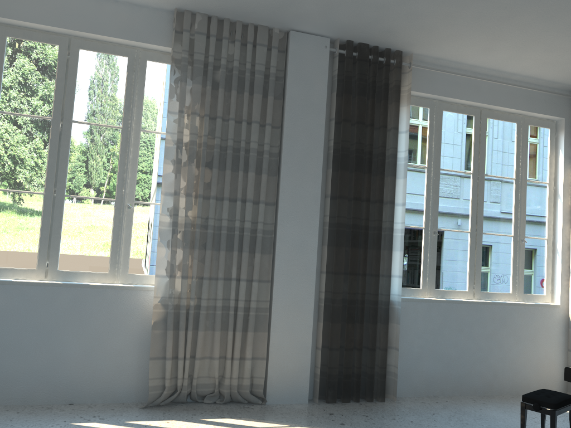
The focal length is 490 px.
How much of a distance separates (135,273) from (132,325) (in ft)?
1.38

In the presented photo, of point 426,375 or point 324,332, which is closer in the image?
point 324,332

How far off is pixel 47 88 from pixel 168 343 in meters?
2.25

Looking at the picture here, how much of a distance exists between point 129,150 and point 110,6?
1.17 m

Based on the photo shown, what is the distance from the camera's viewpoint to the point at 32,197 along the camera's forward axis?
12.7 feet

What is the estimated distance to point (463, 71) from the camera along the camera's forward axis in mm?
4992

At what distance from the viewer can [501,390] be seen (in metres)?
4.93

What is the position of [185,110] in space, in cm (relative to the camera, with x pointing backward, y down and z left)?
(-413, -92, 84)

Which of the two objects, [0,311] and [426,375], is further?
[426,375]

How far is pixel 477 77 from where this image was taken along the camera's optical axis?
4.91 m

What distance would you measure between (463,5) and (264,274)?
2.65 meters

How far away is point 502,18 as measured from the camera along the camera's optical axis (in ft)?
12.9

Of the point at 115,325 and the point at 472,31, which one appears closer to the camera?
the point at 115,325

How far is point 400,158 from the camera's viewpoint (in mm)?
4694

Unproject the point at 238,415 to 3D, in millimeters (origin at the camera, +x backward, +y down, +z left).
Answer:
(-3786, 1495, 356)

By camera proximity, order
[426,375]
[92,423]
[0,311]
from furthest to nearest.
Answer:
[426,375]
[0,311]
[92,423]

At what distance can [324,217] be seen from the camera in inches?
173

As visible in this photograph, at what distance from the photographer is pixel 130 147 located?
13.5 ft

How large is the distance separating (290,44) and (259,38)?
0.28 metres

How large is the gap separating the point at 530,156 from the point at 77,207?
4.55 metres

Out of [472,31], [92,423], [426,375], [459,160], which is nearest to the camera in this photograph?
[92,423]

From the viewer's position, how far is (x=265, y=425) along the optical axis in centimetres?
360

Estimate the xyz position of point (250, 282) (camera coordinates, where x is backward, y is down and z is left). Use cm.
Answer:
(-418, 52, 29)
